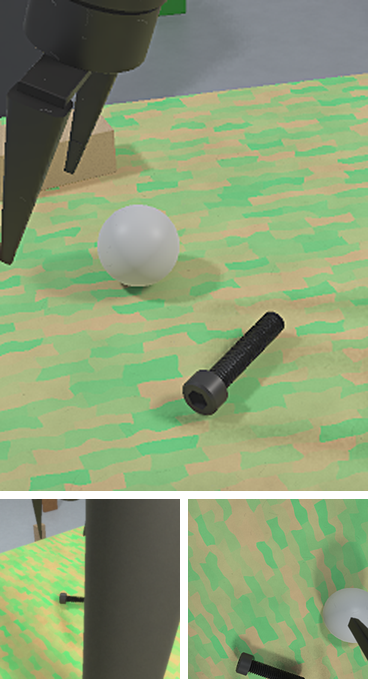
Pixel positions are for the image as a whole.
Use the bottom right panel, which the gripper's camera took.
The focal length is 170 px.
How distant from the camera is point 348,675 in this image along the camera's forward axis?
24.2 cm

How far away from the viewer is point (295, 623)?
21.8 centimetres

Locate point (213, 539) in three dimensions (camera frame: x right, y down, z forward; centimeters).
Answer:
(-7.2, -5.5, 18.8)

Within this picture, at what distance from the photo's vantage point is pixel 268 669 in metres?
0.215

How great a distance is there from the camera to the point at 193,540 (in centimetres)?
18.7

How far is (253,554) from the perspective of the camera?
0.195m

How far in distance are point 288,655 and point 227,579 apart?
12.6 centimetres

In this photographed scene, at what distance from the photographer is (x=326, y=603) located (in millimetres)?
187

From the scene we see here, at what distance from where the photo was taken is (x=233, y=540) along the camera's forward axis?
0.190m

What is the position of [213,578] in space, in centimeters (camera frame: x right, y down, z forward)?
(-7.6, -1.3, 19.9)

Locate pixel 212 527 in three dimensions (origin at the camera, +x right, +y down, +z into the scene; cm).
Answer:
(-7.2, -6.7, 18.5)

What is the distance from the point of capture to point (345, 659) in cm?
23.5

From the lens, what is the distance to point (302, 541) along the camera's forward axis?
0.195m
